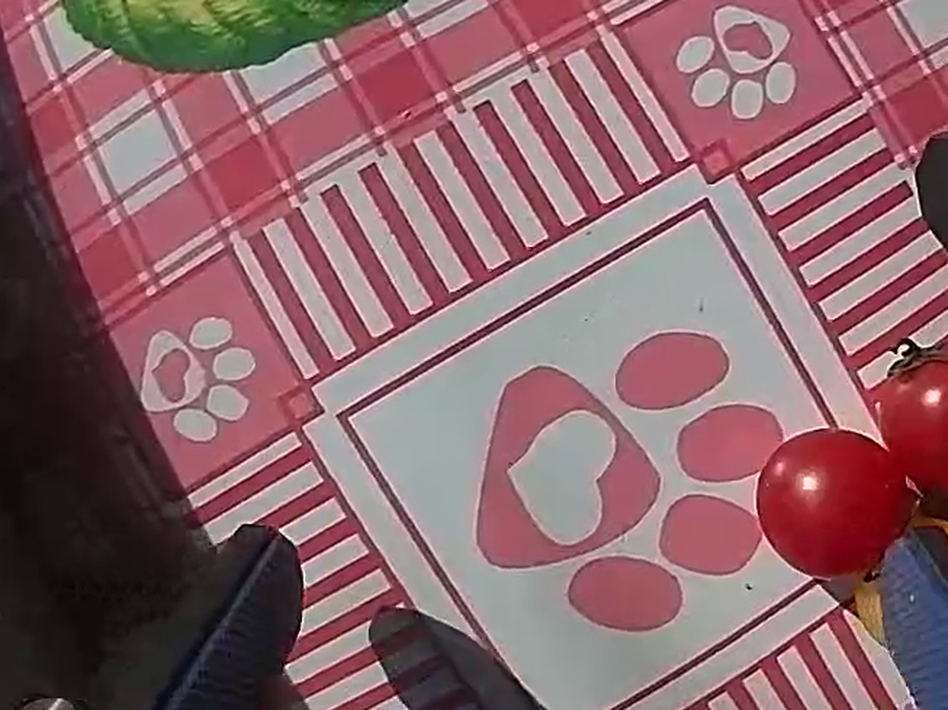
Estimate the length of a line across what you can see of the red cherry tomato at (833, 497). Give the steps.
Physical size: about 2.1 cm
Edge pixels: (786, 559), (876, 442)
Size in the image = sqrt((876 - 786)^2 + (559 - 442)^2) = 148 px
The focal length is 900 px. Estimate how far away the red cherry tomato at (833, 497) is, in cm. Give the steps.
Distance from the camera = focal length * physical size / size in the image = 900 * 2.1 / 148 = 12.8 cm
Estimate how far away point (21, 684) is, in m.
0.097
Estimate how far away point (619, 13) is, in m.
0.135
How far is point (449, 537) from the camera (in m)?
0.129
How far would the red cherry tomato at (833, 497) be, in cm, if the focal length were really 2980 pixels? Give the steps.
Distance from the camera = focal length * physical size / size in the image = 2980 * 2.1 / 148 = 42.3 cm
